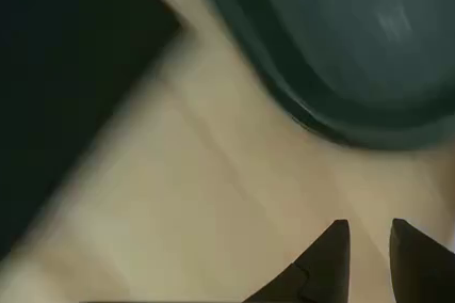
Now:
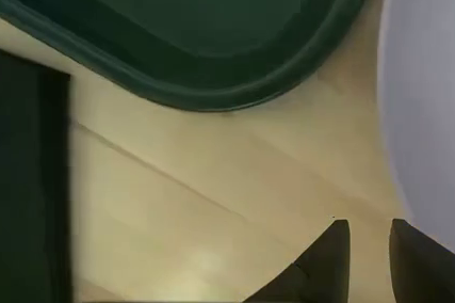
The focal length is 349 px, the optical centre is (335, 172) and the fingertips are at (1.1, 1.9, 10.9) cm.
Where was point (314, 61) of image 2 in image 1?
[424, 142]
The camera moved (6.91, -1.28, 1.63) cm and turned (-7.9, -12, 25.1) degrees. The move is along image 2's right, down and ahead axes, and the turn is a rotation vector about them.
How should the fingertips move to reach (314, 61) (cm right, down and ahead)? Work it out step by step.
Same point in image 1: (424, 142)
Lens distortion: small
Corrected for the turn = (424, 142) rotated by (7.9, 12, -25.1) degrees = (474, 34)
Disparity in x = 474 − 314 = 160 px
Pixels from centre = 474 − 335 = 139 px
Depth = (focal length × move right − pixels from centre × move ahead) / disparity = (349 × 6.91 − 139 × 1.63) / 160 = (2411.59 − 226.57) / 160 = 2185.02 / 160 = 13.7 cm
Right of the camera = (x − centre x) × depth / focal length = (314 − 335) × 13.7 / 349 = -0.8 cm
Down from the camera = (y − centre y) × depth / focal length = (61 − 172) × 13.7 / 349 = -4.4 cm
From the fingertips = (right, down, depth) − fingertips = (-0.8, -4.4, 13.7) − (1.1, 1.9, 10.9) = (-1.9, -6.3, 2.8) cm
Between the fingers? no
